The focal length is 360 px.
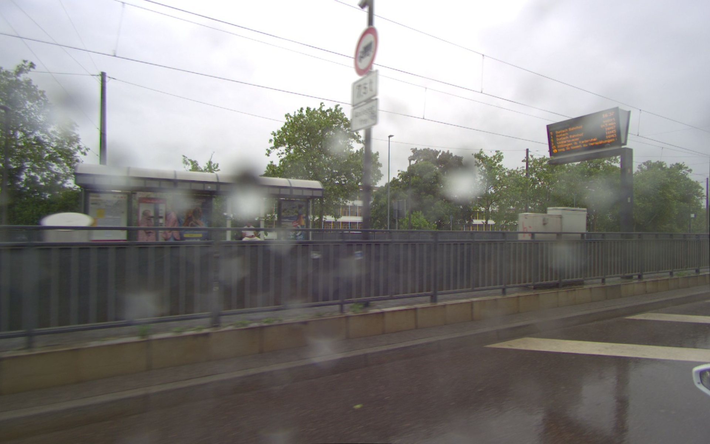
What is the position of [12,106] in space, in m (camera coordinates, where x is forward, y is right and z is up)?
(21.27, -20.18, 6.64)

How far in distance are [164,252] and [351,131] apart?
422 inches

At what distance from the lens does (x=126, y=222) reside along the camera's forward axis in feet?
43.6

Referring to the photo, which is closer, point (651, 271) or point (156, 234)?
point (651, 271)

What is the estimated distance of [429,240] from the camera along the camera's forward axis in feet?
67.1

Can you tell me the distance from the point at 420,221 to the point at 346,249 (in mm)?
23817

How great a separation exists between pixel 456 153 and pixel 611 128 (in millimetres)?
40146

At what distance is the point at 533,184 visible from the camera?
48733 mm

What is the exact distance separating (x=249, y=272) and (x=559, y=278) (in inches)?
213

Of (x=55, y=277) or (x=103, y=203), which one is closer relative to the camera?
(x=55, y=277)

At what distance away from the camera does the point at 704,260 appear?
9.64m

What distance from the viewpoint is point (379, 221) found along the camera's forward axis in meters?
44.2

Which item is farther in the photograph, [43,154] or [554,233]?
[43,154]

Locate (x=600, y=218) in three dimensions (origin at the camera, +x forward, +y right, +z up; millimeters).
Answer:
(57354, 38308, 867)

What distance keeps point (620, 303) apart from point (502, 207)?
42.3 m

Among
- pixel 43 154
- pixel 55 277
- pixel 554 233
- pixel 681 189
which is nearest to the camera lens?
pixel 55 277

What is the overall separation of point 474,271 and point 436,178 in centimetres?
4436

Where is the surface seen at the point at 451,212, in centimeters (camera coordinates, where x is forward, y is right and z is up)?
(4315, 1115, 141)

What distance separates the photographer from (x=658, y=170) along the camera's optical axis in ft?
192

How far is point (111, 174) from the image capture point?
11.6m

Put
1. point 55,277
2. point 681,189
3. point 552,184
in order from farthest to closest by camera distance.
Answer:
point 681,189, point 552,184, point 55,277

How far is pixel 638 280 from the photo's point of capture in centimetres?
759

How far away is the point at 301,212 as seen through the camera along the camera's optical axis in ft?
54.3
